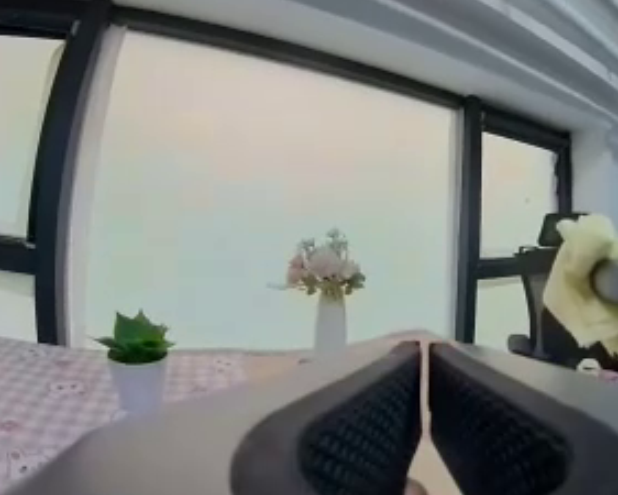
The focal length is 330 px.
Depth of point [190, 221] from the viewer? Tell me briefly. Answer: About 4.1 ft from the camera.
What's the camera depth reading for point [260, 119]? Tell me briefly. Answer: Estimated at 4.2 ft.
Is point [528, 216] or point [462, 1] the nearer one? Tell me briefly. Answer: Should be point [462, 1].
